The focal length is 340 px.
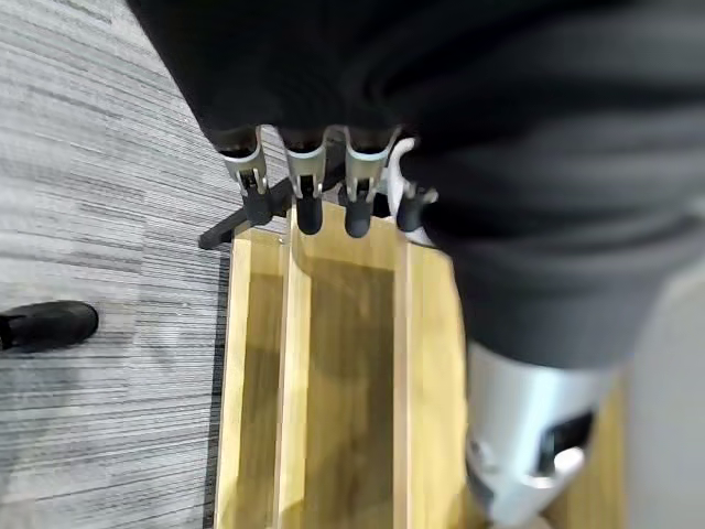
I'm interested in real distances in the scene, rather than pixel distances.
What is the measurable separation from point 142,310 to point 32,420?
0.199m

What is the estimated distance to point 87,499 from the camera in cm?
50.5

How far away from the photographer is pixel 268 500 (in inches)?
22.27

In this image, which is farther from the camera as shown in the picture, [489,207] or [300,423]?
[300,423]

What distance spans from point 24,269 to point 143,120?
29.5cm

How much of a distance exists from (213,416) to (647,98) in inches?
28.02

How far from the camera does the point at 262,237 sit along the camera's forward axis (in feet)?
1.933

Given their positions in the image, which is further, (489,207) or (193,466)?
(193,466)

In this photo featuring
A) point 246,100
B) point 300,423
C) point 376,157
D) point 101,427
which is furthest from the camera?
point 101,427

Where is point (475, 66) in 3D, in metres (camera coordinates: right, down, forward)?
(0.014, -0.028, 0.044)

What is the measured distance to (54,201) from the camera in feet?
1.653

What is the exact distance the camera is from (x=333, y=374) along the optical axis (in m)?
0.438

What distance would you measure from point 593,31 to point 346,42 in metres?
0.033

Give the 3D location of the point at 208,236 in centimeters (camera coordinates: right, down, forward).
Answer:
(-26.5, -8.3, 59.6)

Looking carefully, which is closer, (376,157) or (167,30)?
(167,30)

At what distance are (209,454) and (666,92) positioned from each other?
73.4 cm

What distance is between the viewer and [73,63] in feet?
1.728

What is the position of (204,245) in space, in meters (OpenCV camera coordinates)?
(-0.282, -0.071, 0.618)

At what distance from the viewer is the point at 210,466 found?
62.0 centimetres

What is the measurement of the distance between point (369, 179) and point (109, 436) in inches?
24.22

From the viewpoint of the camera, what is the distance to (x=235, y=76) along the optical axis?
0.219ft

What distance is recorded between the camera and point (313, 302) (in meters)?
0.434

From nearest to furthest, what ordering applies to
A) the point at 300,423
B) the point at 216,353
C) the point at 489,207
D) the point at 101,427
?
the point at 489,207
the point at 300,423
the point at 101,427
the point at 216,353
